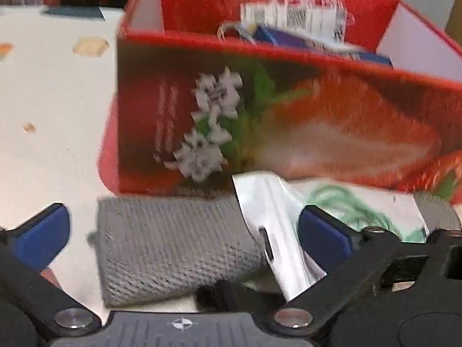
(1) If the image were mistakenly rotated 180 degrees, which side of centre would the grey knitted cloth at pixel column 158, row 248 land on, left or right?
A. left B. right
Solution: B.
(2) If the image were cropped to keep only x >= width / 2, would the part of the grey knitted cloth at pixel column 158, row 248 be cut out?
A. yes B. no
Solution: A.
